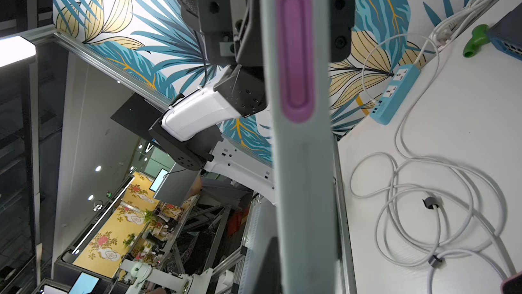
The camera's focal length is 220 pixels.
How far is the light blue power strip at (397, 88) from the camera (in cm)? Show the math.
Real size: about 16.3 cm
Edges: (377, 121), (412, 65)
Apparent size = sqrt((412 - 377)^2 + (121 - 65)^2) = 66 px
Distance from the camera = focal length * real size / apparent size = 220 * 16.3 / 66 = 54.3 cm
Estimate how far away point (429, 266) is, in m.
0.328
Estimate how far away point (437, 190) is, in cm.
37.3
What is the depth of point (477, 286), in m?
0.274
